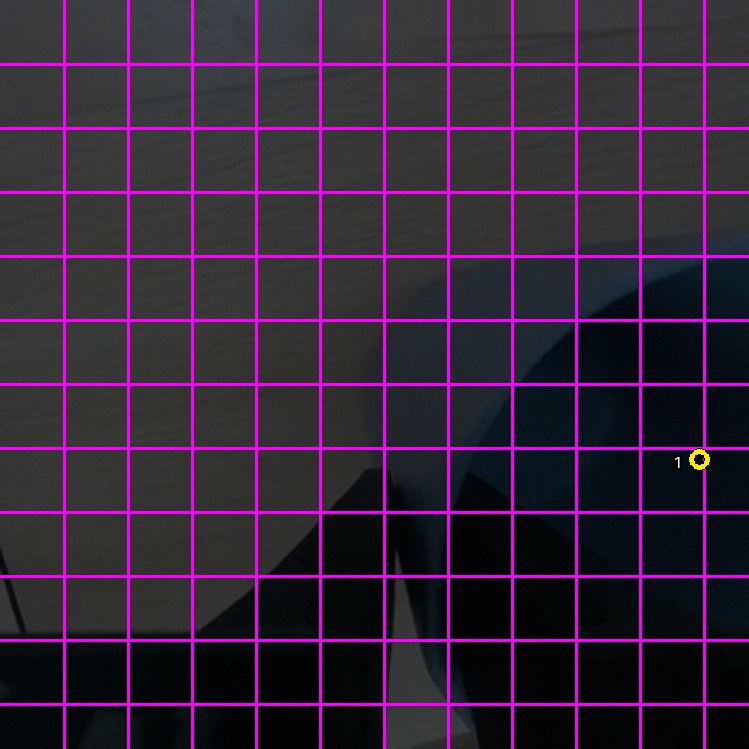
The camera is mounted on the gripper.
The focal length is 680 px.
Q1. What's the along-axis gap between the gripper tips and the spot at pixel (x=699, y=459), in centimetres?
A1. 3.7

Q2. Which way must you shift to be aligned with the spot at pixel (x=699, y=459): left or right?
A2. right

